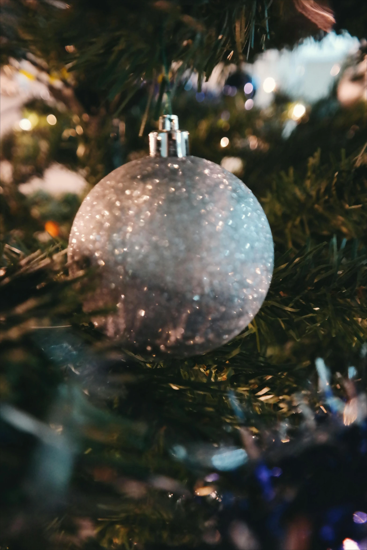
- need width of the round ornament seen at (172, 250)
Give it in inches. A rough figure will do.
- Roughly 2 inches.
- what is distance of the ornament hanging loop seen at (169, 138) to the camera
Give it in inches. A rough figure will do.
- It's 7 inches away.
